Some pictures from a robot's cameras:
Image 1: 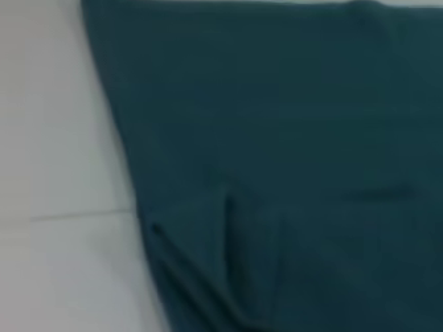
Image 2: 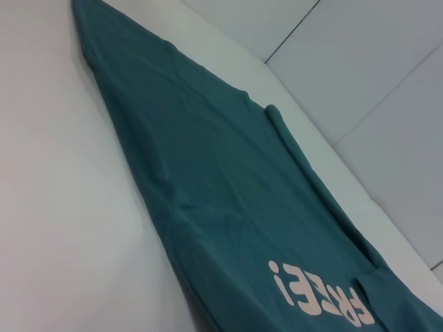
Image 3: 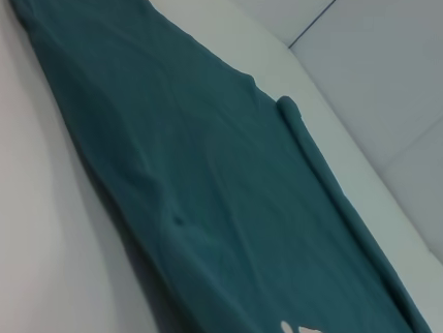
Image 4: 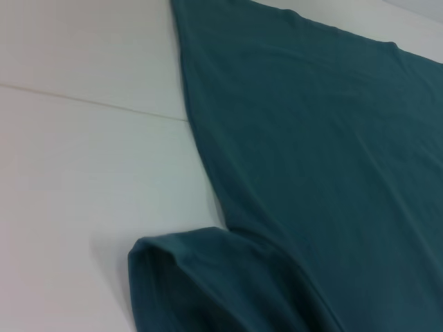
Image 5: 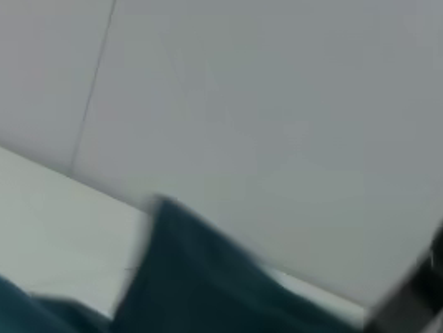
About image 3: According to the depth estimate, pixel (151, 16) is 70.8 cm from the camera.
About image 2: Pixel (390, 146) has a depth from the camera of 102.5 cm.
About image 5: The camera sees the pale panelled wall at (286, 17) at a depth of 88.1 cm.
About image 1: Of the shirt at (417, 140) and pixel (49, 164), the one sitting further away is the shirt at (417, 140).
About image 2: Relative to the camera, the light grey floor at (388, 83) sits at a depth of 107.0 cm.
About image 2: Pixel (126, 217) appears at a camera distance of 32.0 cm.
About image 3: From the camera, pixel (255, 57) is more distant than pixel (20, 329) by 78.5 cm.
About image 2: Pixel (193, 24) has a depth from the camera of 99.7 cm.
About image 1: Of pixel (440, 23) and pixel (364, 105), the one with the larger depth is pixel (440, 23).
